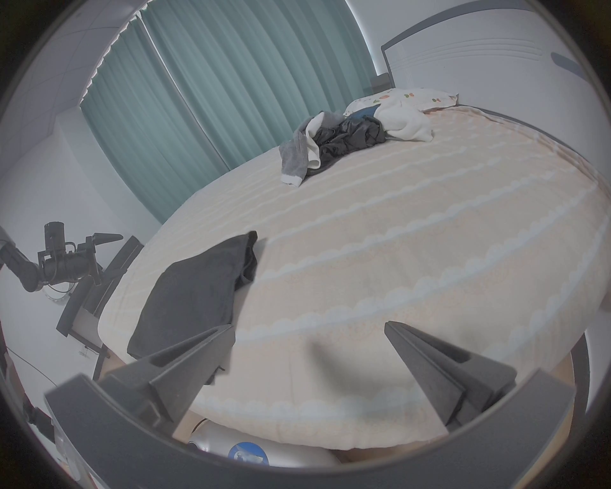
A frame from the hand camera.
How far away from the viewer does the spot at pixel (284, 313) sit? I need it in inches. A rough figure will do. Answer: around 7 inches
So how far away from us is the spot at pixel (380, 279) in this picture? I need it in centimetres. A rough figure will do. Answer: around 15 centimetres
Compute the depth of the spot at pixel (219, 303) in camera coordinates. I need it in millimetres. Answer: around 192 millimetres
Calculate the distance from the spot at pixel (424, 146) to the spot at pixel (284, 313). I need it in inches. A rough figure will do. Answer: around 18 inches
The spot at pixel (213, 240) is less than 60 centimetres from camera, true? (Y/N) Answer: Y
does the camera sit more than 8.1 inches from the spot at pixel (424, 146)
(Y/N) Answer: Y
